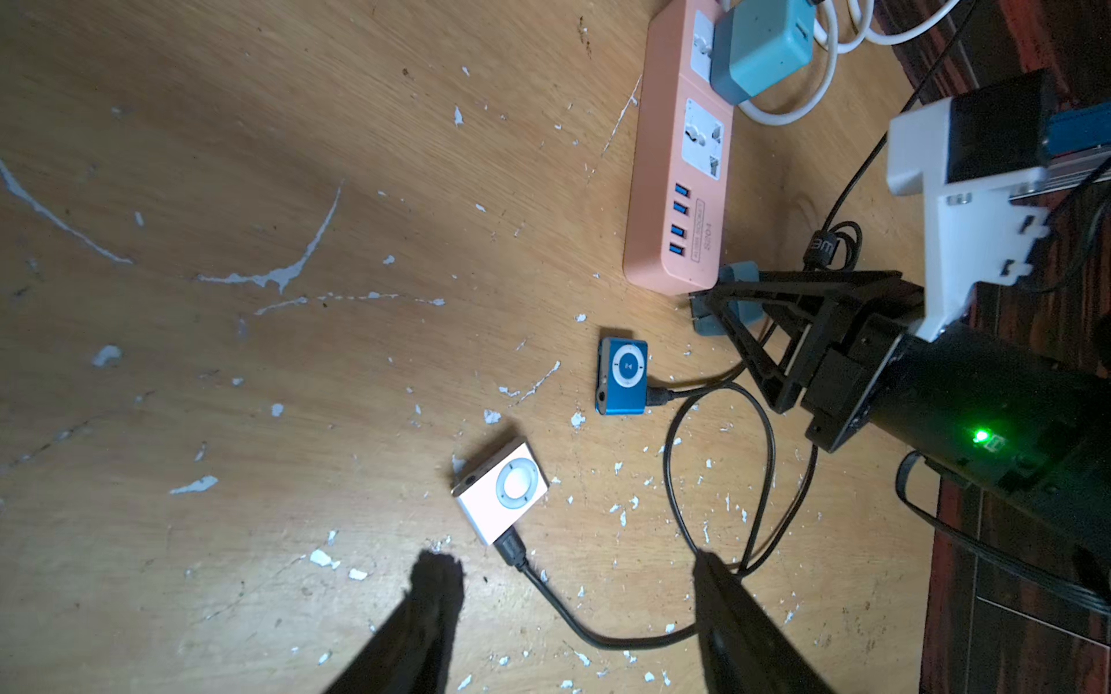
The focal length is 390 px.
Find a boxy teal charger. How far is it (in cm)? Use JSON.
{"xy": [762, 50], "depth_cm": 20.4}
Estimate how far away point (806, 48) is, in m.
0.201
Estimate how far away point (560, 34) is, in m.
0.207
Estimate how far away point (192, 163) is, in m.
0.131
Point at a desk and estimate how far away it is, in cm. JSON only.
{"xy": [239, 179], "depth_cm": 13.8}
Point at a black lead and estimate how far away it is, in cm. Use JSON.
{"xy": [598, 640], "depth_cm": 22.6}
